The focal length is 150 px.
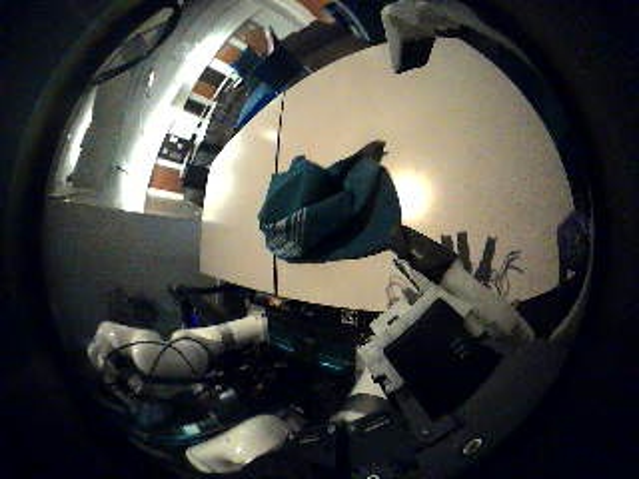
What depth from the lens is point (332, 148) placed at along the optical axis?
0.34m

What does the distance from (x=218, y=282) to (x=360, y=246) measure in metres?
2.58

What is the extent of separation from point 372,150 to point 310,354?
1.758 feet

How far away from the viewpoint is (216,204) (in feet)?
2.51

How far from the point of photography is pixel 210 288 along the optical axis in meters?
1.11

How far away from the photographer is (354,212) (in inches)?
8.79

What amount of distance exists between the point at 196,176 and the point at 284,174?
2485 millimetres

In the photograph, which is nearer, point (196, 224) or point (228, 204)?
point (228, 204)

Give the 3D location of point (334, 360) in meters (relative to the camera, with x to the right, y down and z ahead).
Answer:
(0.046, 0.327, 0.329)

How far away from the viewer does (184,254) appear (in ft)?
5.43

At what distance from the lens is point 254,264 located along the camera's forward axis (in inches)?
18.48

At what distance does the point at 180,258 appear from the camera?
1.61 meters

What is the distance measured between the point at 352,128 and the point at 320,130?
0.10 m

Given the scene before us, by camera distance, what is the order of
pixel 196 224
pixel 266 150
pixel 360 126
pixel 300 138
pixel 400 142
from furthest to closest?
pixel 196 224 → pixel 266 150 → pixel 300 138 → pixel 360 126 → pixel 400 142

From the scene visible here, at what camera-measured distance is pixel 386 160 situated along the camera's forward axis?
259mm

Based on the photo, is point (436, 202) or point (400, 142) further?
point (400, 142)

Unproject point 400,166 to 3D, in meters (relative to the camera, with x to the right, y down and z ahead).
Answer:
(0.155, -0.131, 0.244)

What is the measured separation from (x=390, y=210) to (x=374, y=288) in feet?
0.46

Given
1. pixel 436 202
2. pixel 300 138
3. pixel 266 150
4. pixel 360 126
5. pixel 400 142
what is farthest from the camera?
pixel 266 150

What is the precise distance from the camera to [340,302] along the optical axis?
293mm

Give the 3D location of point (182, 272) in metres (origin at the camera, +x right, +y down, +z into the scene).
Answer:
(-1.871, 0.495, 1.631)

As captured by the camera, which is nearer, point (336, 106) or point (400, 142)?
point (400, 142)

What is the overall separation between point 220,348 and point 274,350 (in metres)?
0.20
